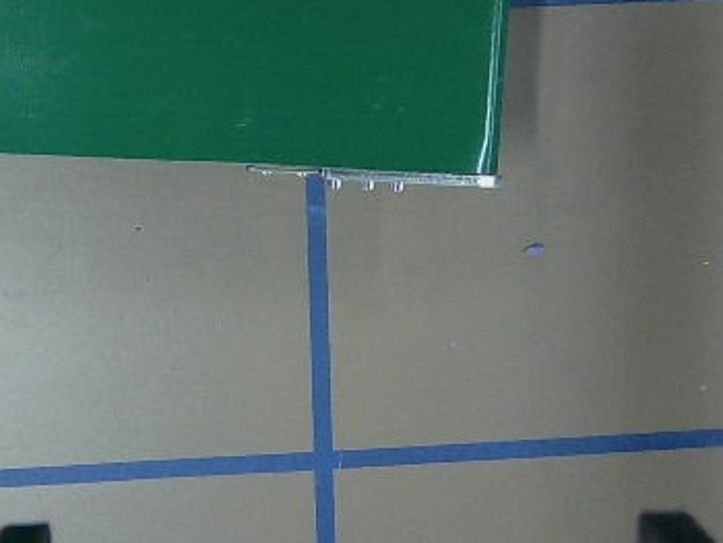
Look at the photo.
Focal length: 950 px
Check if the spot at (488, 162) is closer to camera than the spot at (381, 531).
Yes
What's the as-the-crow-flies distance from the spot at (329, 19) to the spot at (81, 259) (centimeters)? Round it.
Around 19 centimeters
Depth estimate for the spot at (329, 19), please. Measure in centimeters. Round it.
Around 41 centimeters
